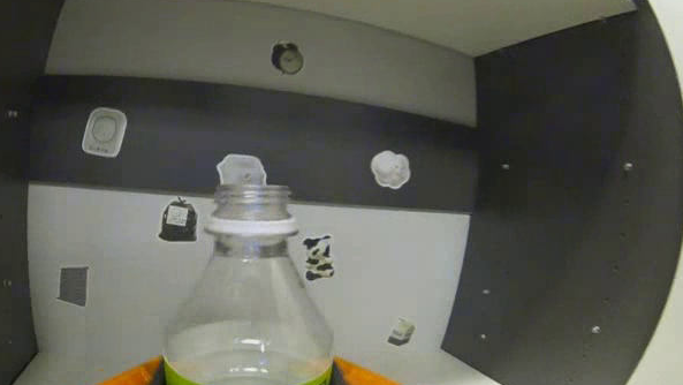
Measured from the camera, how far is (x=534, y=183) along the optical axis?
0.35 m

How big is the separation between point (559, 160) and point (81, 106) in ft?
1.49

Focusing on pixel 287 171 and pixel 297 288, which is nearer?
pixel 297 288

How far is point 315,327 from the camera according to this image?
0.12 meters

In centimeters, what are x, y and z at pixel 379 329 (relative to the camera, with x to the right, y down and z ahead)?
(5.0, 17.2, 38.9)

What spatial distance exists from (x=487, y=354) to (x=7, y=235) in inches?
19.50

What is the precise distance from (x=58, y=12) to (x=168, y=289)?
1.084 ft

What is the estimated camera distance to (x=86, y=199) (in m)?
0.26

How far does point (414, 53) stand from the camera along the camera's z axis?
395 mm

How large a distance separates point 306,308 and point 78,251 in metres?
0.26

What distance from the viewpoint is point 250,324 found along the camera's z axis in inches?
4.17

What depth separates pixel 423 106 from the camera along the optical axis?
399 mm

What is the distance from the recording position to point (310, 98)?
0.34 metres

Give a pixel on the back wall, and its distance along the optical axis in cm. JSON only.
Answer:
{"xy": [251, 115], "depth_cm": 32.3}

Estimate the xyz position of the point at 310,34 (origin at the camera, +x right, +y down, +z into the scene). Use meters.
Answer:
(-0.023, -0.183, 0.345)

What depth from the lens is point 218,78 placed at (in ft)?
1.02

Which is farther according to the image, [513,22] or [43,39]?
[513,22]

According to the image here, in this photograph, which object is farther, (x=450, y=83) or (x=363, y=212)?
(x=450, y=83)
